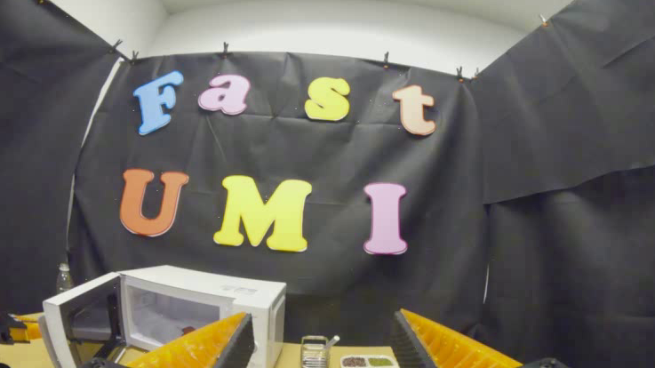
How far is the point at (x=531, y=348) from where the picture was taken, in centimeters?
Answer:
around 58.5cm
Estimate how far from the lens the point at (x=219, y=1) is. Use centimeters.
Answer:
around 196.4cm
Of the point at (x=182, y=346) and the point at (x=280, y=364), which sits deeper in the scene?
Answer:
the point at (x=280, y=364)
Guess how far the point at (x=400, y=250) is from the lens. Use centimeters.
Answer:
around 101.4cm
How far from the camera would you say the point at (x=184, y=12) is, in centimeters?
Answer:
around 193.9cm
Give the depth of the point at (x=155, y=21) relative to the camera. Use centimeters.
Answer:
around 178.1cm
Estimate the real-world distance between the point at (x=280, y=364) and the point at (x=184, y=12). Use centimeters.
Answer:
around 301.2cm
